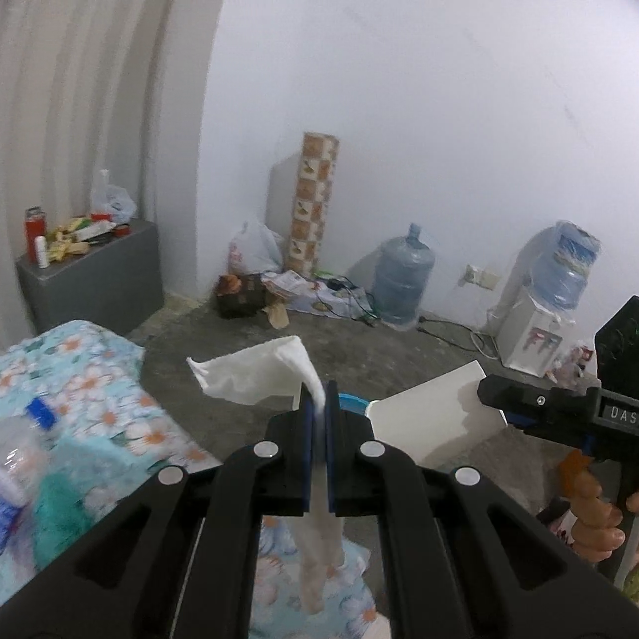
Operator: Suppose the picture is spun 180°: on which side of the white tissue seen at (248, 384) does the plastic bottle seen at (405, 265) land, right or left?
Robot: Left.
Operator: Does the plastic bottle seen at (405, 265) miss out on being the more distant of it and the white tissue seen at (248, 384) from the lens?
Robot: No.
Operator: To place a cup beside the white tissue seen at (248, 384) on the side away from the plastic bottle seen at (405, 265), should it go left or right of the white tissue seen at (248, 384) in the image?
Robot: Left.
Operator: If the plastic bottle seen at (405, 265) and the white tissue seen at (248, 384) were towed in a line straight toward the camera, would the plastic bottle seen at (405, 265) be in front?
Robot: No.
